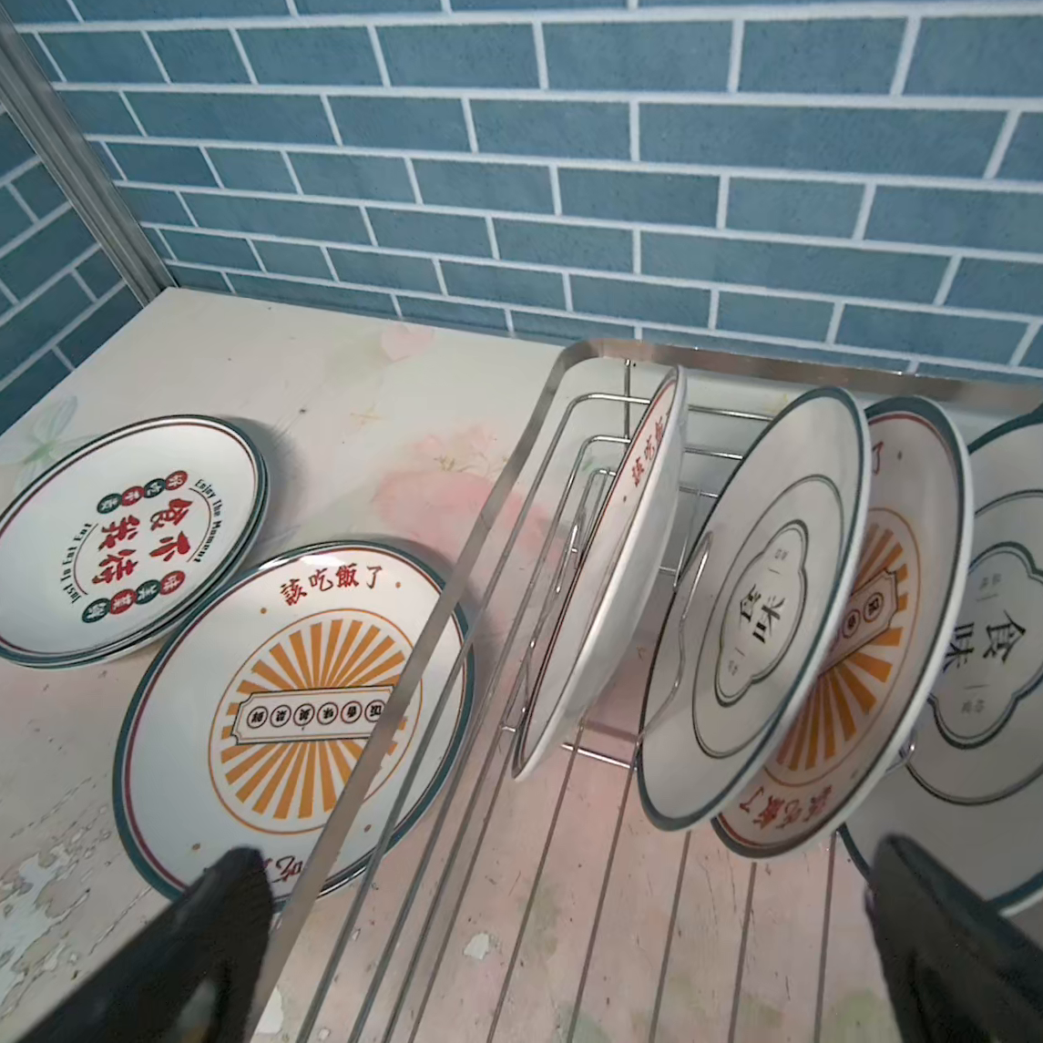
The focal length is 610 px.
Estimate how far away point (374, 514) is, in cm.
45.1
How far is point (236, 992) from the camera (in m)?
0.084
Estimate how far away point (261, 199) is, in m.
0.579
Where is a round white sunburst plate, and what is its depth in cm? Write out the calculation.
Location: (839, 749)
Opposite edges: (787, 852), (948, 419)
Span in pixels = √((948 − 787)² + (852 − 419)²) = 462 px
Real span ≈ 14.5 cm
Depth = focal length × real span / span in pixels = 610 × 14.5 / 462 = 19.1 cm
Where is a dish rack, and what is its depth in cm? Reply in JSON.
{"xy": [541, 919], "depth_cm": 29.0}
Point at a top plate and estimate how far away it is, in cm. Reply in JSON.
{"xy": [766, 577], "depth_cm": 26.6}
